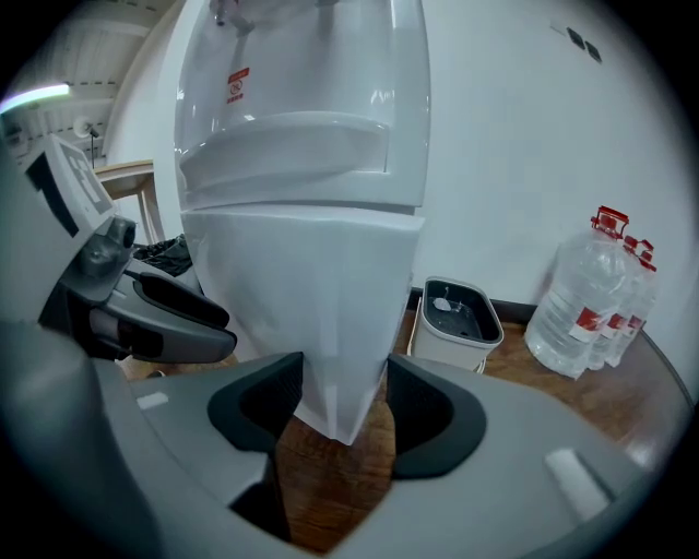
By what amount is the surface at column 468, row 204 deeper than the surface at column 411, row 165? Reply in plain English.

The surface at column 468, row 204 is more remote from the camera than the surface at column 411, row 165 by 30.0 cm.

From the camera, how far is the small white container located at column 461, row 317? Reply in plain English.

Measured from the camera, the small white container located at column 461, row 317 is 36.7 cm away.

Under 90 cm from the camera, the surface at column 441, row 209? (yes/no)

Yes.

